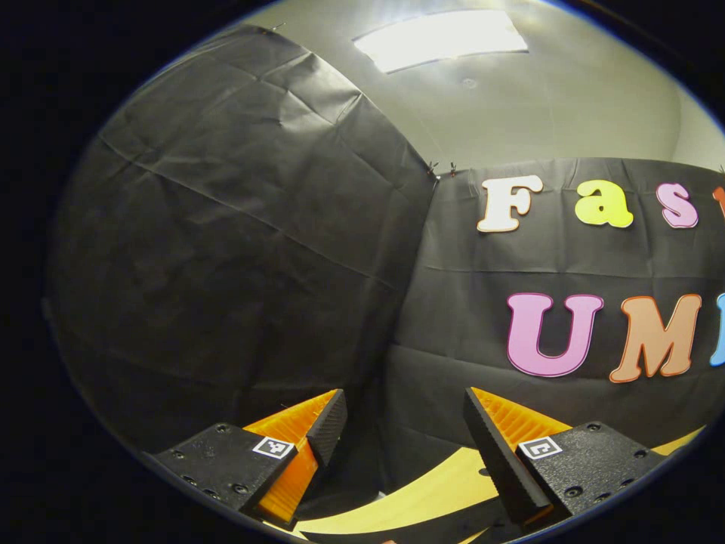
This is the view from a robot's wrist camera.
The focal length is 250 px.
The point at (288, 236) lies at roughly 506 mm from the camera.
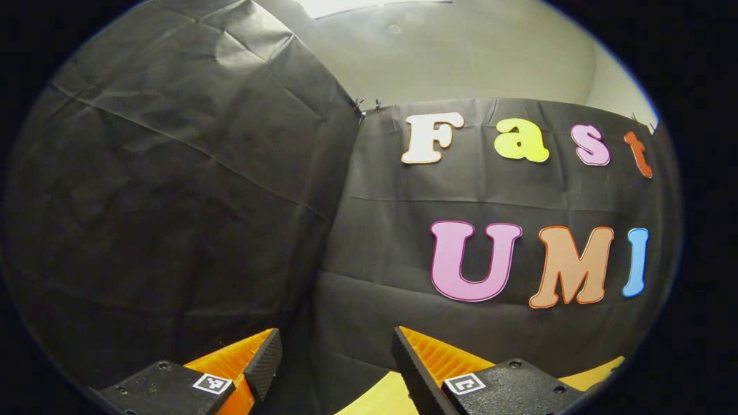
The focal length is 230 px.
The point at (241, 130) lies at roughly 453 mm from the camera.
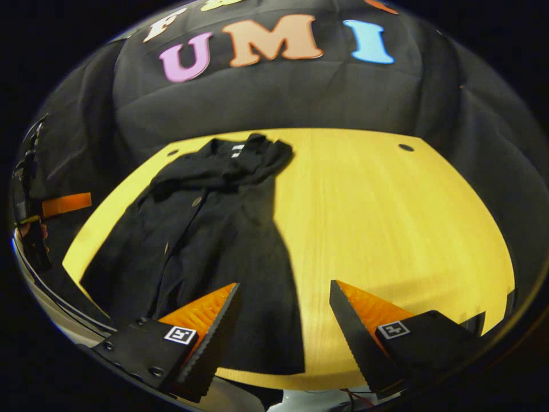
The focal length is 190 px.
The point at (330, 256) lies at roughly 219 mm from the camera.
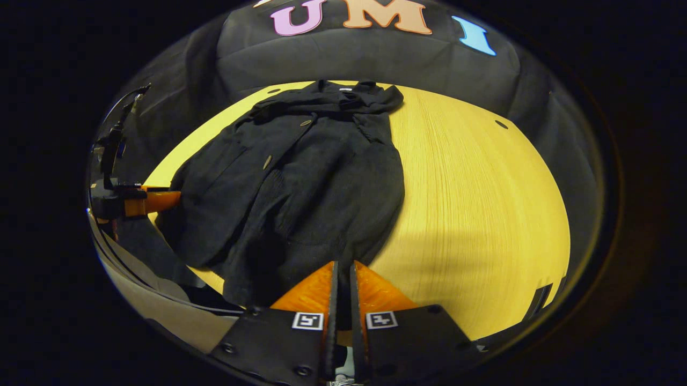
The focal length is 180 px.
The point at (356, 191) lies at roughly 185 mm from the camera.
